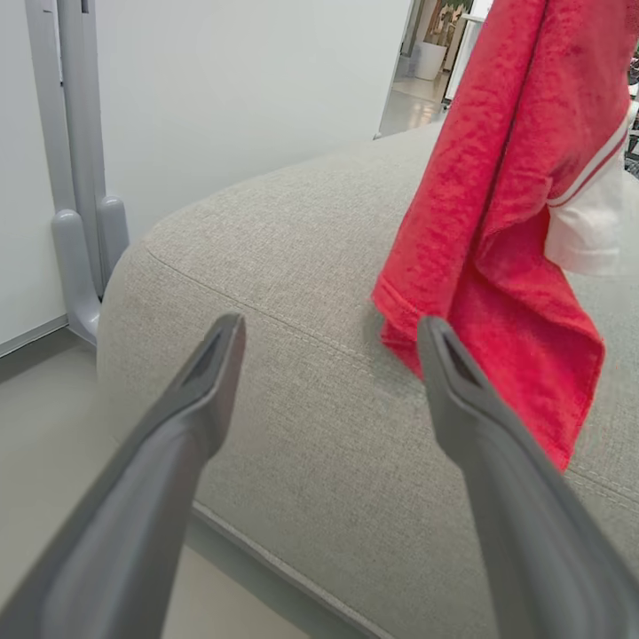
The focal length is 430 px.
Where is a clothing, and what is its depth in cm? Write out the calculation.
Pixel: (516, 209)
Opposite edges: (408, 209), (616, 236)
Apparent size = √((616 − 408)² + (236 − 209)²) = 210 px
Physical size ≈ 11.9 cm
Depth = focal length × physical size / apparent size = 430 × 11.9 / 210 = 24.4 cm
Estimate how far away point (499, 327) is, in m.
0.265
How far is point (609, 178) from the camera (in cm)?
23.9
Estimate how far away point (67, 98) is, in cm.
51.5
